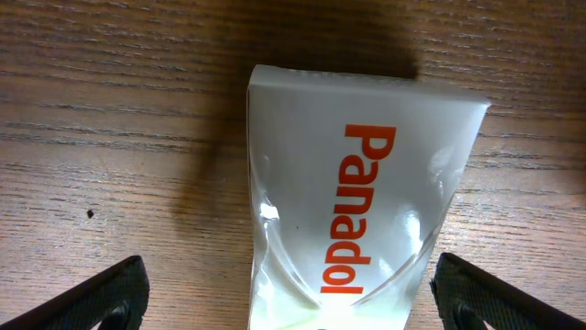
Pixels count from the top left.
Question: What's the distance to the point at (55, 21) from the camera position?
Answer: approx. 0.080 m

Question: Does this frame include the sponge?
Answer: no

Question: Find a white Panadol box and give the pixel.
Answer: (361, 193)

